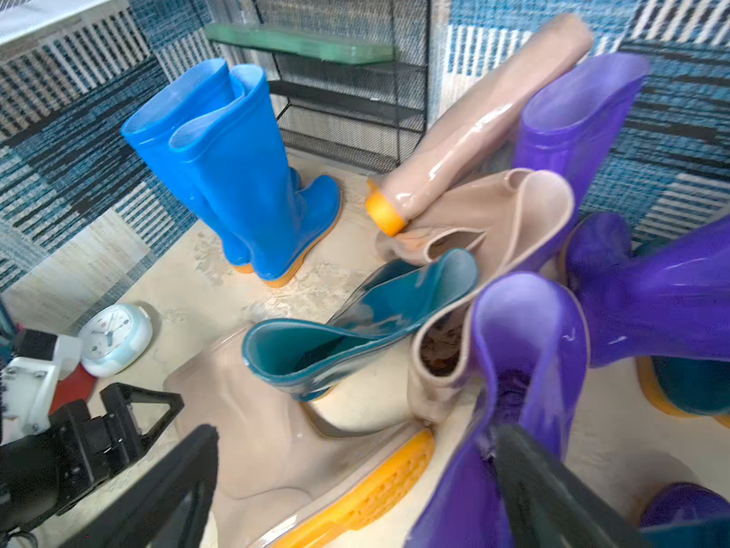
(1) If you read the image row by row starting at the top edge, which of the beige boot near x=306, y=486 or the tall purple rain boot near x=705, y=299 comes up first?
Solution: the tall purple rain boot
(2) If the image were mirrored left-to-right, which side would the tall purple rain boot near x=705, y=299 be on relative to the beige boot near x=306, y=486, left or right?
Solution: left
